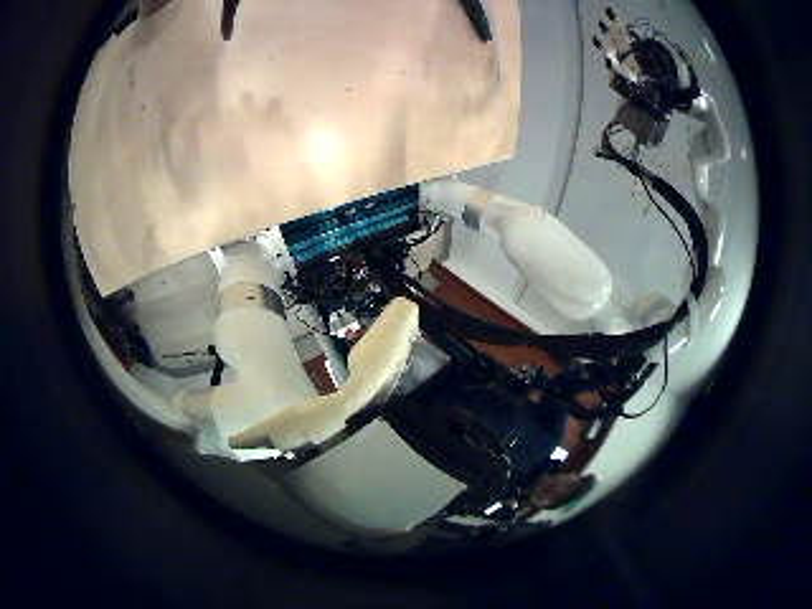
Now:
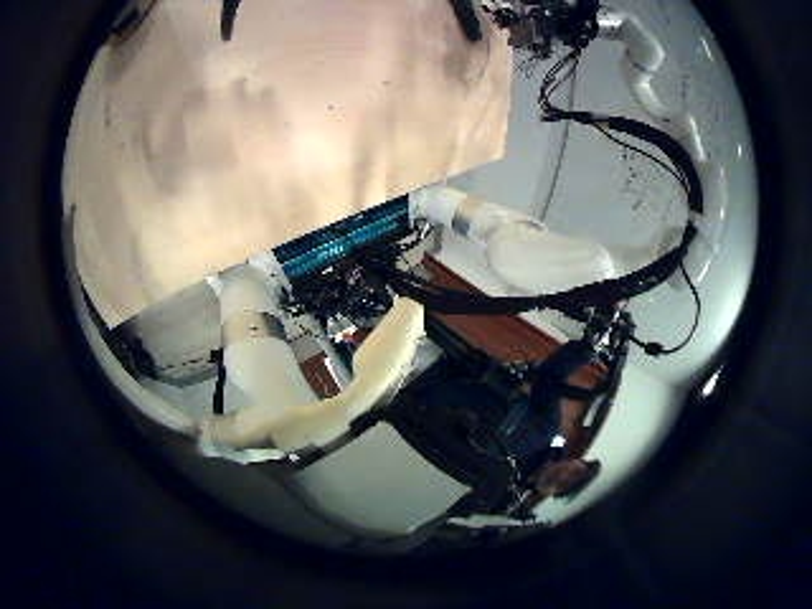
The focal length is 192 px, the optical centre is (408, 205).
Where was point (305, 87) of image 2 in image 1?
[326, 69]
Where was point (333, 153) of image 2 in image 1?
[348, 134]
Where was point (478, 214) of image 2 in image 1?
[490, 206]
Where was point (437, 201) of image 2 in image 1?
[448, 194]
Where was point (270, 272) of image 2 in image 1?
[275, 252]
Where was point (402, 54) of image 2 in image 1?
[417, 48]
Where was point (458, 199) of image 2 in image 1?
[469, 192]
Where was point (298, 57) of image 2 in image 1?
[321, 41]
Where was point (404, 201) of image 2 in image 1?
[415, 193]
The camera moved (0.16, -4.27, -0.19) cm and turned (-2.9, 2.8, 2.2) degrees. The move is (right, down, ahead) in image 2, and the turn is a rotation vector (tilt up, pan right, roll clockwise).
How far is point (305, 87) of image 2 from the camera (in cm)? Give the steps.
Match in image 1: (326, 69)
Lens distortion: too large to triangulate
Estimated depth ≈ 20.5 cm
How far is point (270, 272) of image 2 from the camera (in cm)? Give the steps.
Match in image 1: (275, 252)
Lens distortion: too large to triangulate
Estimated depth ≈ 28.7 cm
